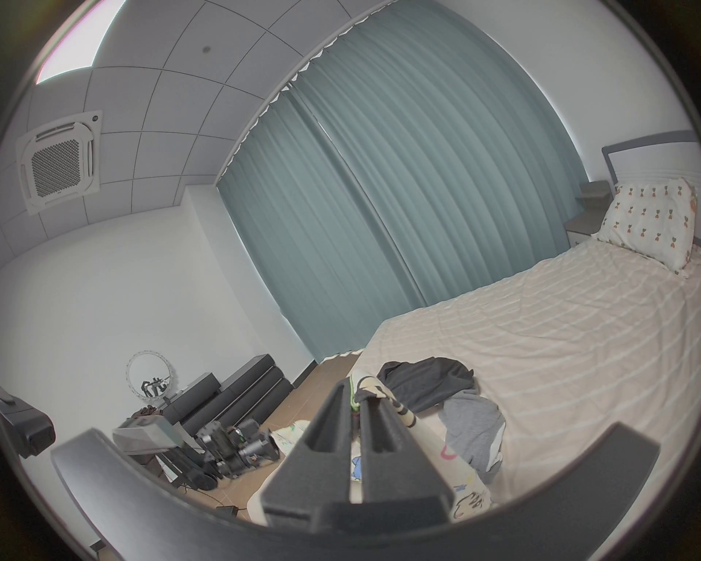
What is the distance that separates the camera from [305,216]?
178.0 cm

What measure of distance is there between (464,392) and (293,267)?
1.940m

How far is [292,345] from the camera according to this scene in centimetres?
231.8

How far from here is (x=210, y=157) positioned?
1.700m

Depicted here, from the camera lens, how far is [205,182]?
2003 millimetres

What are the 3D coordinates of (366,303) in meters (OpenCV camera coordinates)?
(0.167, 0.225, 1.834)

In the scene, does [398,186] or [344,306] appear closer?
[398,186]

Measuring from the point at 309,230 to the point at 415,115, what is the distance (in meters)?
1.366

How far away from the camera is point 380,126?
1.215 metres

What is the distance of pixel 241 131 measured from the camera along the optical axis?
5.397 ft

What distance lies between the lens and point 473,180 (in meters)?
1.106

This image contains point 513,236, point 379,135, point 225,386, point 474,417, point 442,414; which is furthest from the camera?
point 225,386

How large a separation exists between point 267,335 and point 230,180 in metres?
2.047

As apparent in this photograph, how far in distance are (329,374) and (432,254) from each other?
1682mm

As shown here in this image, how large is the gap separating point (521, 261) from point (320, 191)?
70.56 inches

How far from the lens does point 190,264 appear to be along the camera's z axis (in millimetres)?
1934

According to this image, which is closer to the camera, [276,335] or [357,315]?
[357,315]

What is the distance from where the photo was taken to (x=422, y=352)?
0.862 meters

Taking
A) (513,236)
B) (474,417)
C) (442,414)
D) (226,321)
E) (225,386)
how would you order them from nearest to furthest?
(474,417) → (442,414) → (513,236) → (225,386) → (226,321)

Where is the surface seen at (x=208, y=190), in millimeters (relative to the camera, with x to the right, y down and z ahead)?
(-1944, -1237, 2062)

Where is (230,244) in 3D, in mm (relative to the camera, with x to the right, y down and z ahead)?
(-1503, -450, 2119)

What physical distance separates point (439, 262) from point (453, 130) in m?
1.004

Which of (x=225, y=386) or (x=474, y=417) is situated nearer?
(x=474, y=417)
